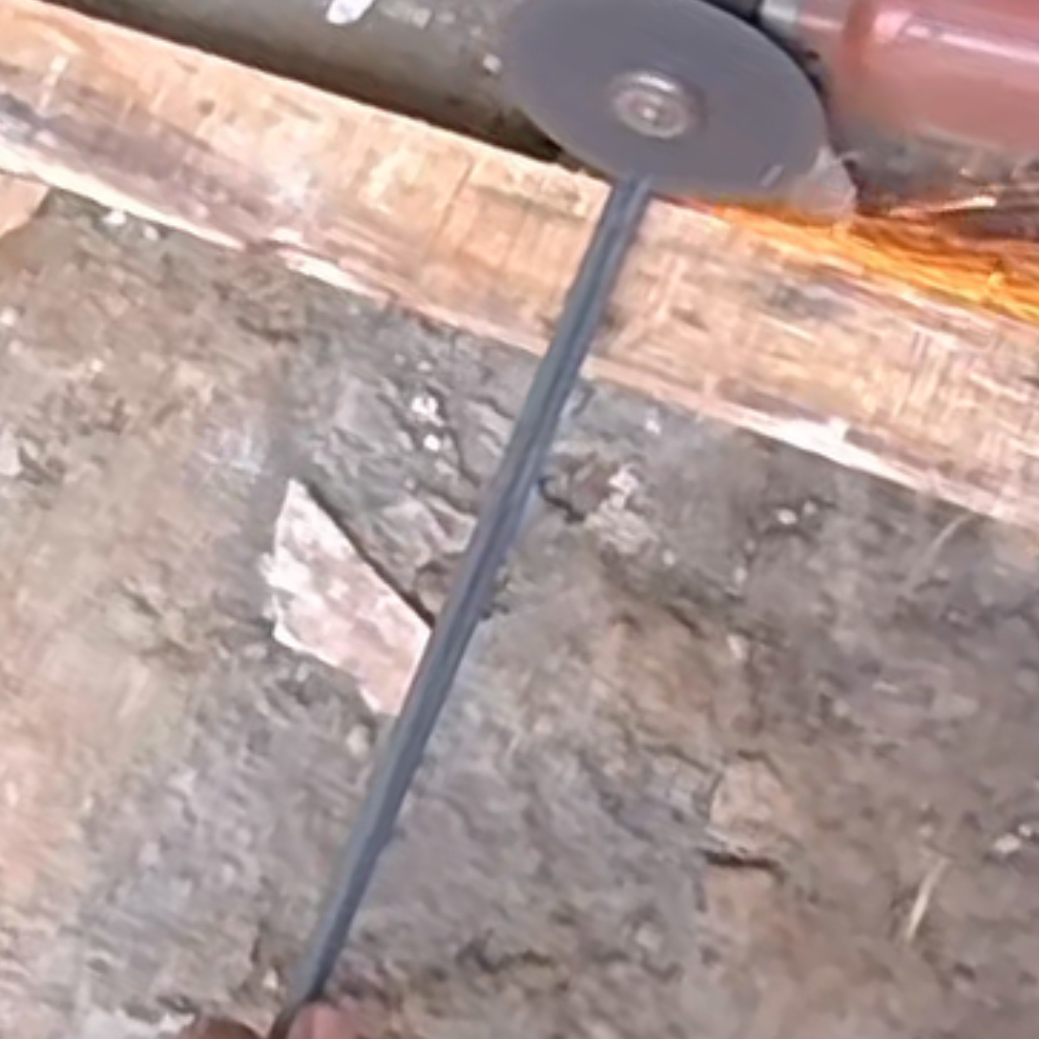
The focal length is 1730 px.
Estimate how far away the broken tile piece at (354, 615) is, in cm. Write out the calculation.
Edge pixels: (289, 481), (393, 717)
Real size ≈ 8.5 cm
Size in pixels = sqrt((393 - 289)^2 + (717 - 481)^2) = 258 px
Depth = focal length * real size / size in pixels = 1730 * 8.5 / 258 = 57.0 cm
